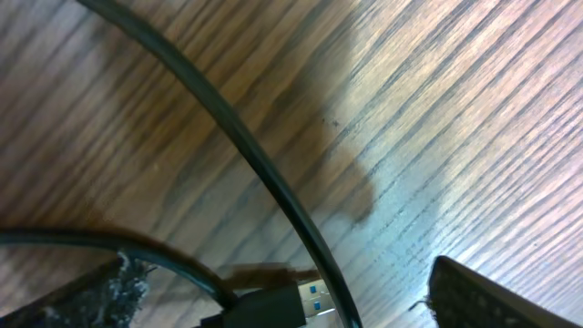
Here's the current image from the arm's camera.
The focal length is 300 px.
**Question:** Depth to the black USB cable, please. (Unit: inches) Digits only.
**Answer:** 3.0

